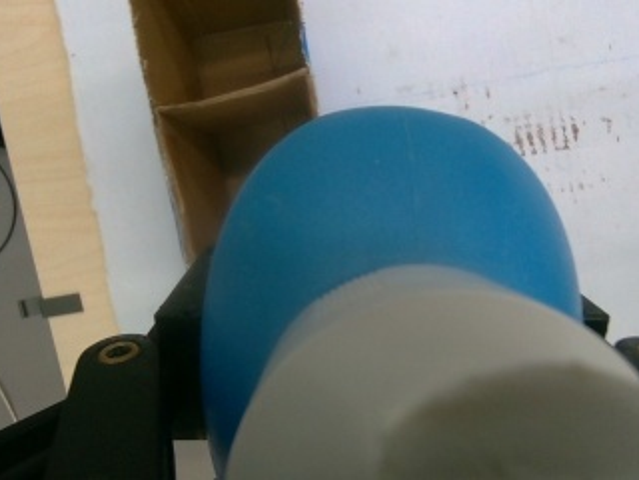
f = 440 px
I'm checking: the spot at (x=88, y=265) further than 10 inches from the camera? Yes
The spot at (x=582, y=275) is how far from the camera in inches? Number only. 17.5
Tell me which of the spot at (x=72, y=55) and the spot at (x=56, y=395) is more distant from the lens. spot at (x=56, y=395)
Looking at this photo, what's the depth of the spot at (x=46, y=267) in inches? Number only. 18.2
Please tell me the depth of the spot at (x=114, y=81) as seen from the camera. I need it in inches. Number only. 17.1
What is the direct line distance between the spot at (x=56, y=395) and the spot at (x=88, y=265) in inches? Number only. 36.7
please estimate depth for the spot at (x=84, y=317)
I need it in inches. Number only. 18.5
